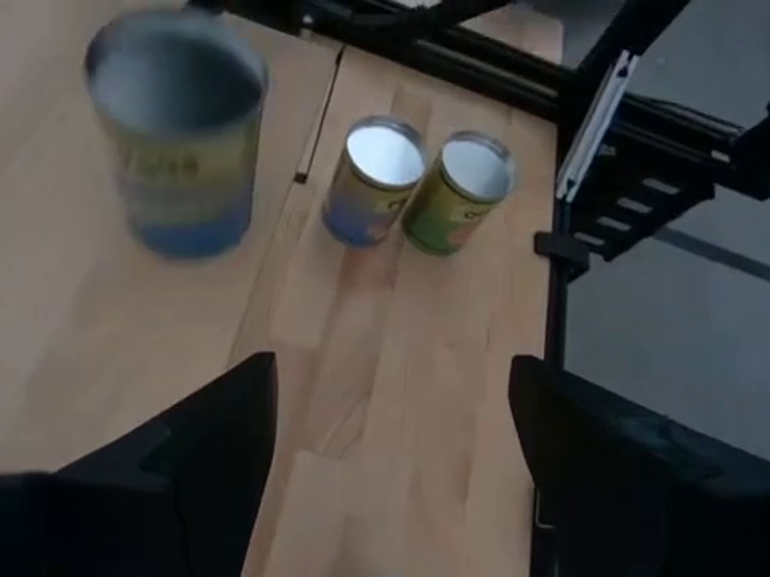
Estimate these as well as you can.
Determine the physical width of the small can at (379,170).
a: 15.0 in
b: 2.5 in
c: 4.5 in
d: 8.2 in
b
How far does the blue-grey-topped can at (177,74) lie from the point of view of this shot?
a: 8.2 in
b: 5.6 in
a
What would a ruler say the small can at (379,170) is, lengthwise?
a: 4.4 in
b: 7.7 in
a
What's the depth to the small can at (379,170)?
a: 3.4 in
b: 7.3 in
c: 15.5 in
c
